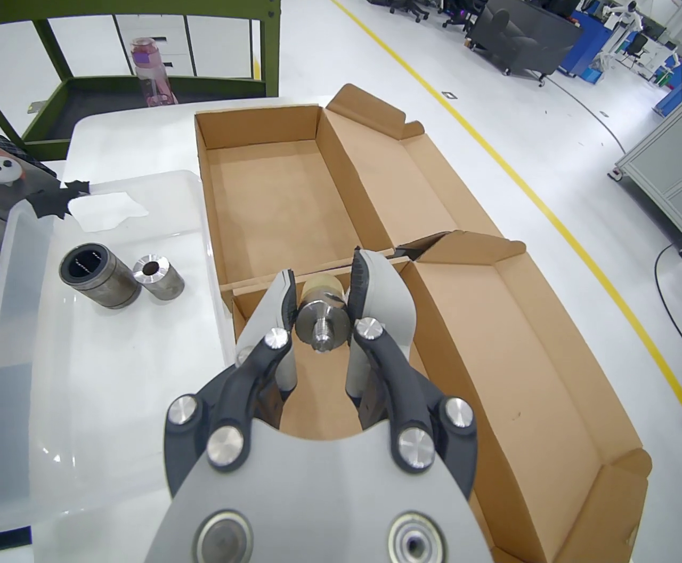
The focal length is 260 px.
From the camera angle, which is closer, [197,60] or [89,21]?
[197,60]

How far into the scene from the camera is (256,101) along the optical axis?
0.54 metres

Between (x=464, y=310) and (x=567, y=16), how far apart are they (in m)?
4.35

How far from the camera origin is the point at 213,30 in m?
1.43

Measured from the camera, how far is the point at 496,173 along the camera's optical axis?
1.64 meters

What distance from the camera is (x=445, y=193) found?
497mm

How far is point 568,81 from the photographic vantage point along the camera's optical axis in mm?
3275

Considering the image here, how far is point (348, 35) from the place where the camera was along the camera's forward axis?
7.939ft

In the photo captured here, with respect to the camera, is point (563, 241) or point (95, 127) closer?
point (95, 127)

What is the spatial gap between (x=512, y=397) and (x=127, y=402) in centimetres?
42.1

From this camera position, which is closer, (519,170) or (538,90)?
(519,170)

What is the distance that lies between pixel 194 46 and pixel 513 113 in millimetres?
2615

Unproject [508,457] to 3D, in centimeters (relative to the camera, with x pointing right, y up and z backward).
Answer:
(16.5, -17.7, -22.6)

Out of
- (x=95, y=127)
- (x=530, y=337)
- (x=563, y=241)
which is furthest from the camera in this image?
(x=563, y=241)

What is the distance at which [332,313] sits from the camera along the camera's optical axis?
0.359 feet

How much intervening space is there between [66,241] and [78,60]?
2429 mm

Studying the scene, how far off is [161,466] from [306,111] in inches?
21.24

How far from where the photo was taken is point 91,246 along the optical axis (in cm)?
26.7

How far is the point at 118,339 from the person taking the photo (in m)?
0.29

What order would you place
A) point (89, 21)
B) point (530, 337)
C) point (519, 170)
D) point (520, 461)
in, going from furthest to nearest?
point (89, 21) > point (519, 170) > point (530, 337) > point (520, 461)

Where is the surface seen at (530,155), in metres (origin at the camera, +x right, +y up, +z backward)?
(1.525, 0.895, -1.875)

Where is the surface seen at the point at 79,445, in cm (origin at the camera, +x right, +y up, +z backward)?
(-25.9, -17.9, -23.5)

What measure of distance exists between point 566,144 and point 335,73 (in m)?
2.14
